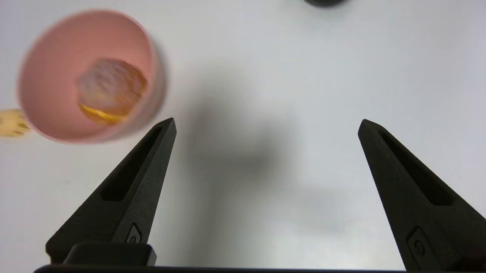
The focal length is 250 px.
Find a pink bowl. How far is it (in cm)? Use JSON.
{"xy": [98, 34], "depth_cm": 29.1}
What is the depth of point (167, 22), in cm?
35.1
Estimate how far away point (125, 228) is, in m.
0.070
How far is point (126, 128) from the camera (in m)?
0.248
